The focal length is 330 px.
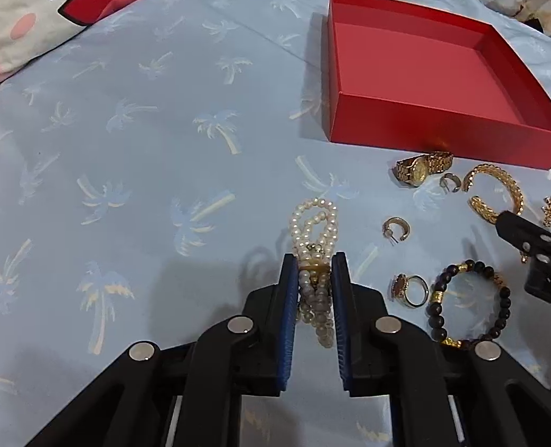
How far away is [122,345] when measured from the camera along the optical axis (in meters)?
0.163

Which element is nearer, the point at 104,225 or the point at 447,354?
the point at 447,354

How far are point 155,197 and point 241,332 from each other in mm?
165

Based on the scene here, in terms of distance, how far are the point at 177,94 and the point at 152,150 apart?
7.5 cm

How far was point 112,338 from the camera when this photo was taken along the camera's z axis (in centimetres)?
16.5

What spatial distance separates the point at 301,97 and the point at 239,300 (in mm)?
191

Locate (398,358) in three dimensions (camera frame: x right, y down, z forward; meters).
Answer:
(0.026, 0.031, 0.065)

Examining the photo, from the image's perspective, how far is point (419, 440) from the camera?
0.042 meters

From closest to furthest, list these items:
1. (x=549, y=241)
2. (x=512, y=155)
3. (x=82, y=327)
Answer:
(x=549, y=241) < (x=82, y=327) < (x=512, y=155)

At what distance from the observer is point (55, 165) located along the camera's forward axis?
22.9 cm

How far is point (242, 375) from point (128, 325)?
0.130 m

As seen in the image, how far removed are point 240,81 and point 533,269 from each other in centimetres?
28.6

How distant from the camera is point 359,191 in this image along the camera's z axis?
0.225 m

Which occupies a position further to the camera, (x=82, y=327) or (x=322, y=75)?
(x=322, y=75)

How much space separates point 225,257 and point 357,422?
4.81 inches

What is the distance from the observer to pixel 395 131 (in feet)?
0.759

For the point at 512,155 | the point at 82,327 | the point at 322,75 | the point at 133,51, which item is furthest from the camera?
the point at 133,51

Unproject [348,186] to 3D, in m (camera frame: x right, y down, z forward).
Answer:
(0.052, -0.026, 0.228)

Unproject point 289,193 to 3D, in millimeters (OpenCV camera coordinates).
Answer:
(10, -21, 223)

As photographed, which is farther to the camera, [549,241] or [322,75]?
[322,75]

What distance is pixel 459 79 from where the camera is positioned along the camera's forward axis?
12.33 inches

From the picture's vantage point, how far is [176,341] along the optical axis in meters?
0.168

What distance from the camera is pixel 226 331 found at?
7.7cm
